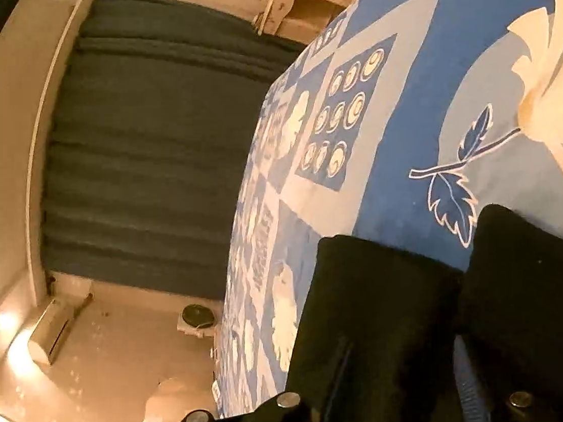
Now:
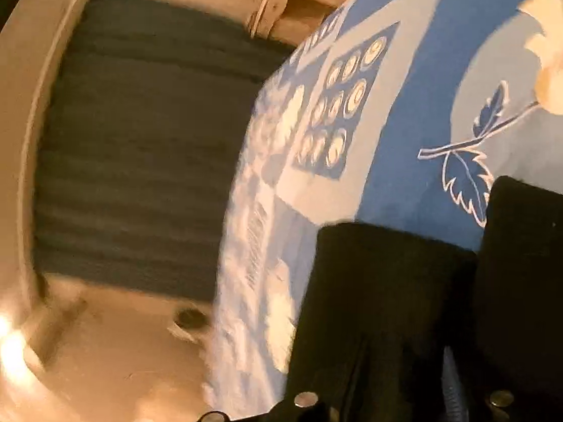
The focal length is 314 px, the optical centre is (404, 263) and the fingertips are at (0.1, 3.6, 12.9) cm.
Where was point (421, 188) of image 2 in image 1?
[410, 206]
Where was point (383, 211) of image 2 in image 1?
[377, 226]
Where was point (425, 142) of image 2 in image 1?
[415, 161]
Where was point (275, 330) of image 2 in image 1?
[280, 332]
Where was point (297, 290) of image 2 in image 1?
[300, 294]
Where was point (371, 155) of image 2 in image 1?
[368, 169]
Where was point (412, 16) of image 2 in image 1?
[409, 29]
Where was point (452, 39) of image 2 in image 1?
[445, 56]
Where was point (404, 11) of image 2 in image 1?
[401, 23]
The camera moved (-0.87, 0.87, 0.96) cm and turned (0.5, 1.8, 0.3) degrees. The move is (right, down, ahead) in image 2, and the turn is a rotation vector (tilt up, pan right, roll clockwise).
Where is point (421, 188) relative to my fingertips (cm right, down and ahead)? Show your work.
Same point in image 1: (410, 206)
Lens distortion: small
With the camera's turn undone = (410, 206) rotated by (-0.5, -1.8, -0.3) degrees = (400, 209)
Parallax in x = 400 - 421 = -21 px
Pixels from centre = 400 - 404 = -4 px
Depth = (focal length * move right - pixels from centre * move ahead) / parallax = (314 * (-0.87) - (-4) * 0.96) / (-21) = (-273.18 - (-3.84)) / (-21) = -269.34 / (-21) = 12.8 cm
Right of the camera = (x - centre x) * depth / focal length = (421 - 404) * 12.8 / 314 = 0.7 cm
Down from the camera = (y - centre y) * depth / focal length = (188 - 263) * 12.8 / 314 = -3.1 cm
From the fingertips = (right, down, depth) - fingertips = (0.7, -3.1, 12.8) - (0.1, 3.6, 12.9) = (0.6, -6.7, -0.1) cm
Is that point where the fingertips would close? no
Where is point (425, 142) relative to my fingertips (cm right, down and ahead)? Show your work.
Same point in image 1: (415, 161)
Lens distortion: too large to triangulate
Estimated depth ~ 13.8 cm
Right of the camera ~ 0.9 cm
Down from the camera ~ -5.6 cm
From the fingertips = (right, down, depth) - fingertips = (0.9, -5.6, 13.8) - (0.1, 3.6, 12.9) = (0.8, -9.2, 0.9) cm
Is that point where the fingertips would close? no
